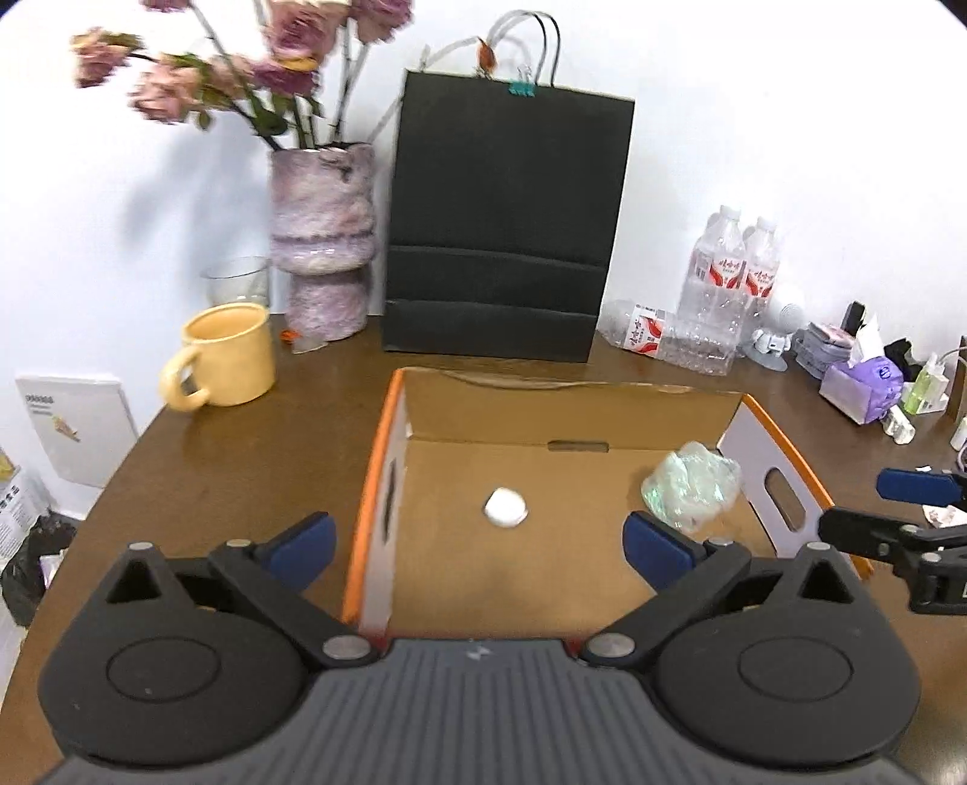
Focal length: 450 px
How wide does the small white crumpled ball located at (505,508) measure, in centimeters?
approx. 3.1cm

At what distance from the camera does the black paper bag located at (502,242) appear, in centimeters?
approx. 48.0cm

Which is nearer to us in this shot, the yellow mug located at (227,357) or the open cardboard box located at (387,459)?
the open cardboard box

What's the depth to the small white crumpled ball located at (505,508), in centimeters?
approx. 32.6cm

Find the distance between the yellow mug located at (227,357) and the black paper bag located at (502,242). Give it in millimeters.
approx. 315mm

